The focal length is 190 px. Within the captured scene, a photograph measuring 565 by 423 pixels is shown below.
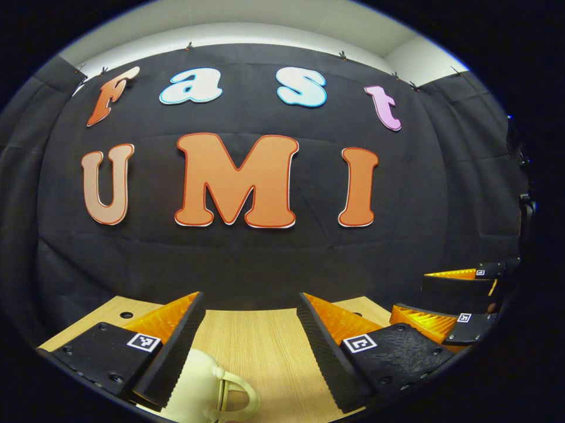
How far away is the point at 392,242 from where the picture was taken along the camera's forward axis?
0.740 meters

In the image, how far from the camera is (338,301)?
0.720 metres

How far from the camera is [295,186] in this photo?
0.610m

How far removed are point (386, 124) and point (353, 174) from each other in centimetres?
36.0

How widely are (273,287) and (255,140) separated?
0.593 m

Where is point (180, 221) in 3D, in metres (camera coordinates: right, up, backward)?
(-0.326, -0.035, -0.544)

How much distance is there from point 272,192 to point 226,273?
35.4cm

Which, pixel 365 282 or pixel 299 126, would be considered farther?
pixel 365 282

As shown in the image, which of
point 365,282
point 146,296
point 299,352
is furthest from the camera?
point 365,282

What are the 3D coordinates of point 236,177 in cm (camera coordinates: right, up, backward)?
(-14.1, 12.2, -56.2)

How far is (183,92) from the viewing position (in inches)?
19.19

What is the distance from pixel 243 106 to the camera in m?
0.539

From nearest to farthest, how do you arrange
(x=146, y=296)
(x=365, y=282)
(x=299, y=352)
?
(x=299, y=352)
(x=146, y=296)
(x=365, y=282)

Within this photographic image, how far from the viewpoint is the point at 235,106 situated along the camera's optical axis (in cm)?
53.4

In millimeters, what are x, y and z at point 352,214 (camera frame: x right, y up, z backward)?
(261, -12, -662)

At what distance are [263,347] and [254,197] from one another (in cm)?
56.7

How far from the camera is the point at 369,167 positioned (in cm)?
65.8

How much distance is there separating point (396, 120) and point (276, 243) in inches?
33.27

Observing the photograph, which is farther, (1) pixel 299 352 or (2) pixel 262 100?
(2) pixel 262 100

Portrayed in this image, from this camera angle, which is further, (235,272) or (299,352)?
(235,272)

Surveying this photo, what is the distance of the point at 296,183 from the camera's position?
610mm

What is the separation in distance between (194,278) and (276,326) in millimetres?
375

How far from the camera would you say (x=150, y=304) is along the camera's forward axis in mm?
563
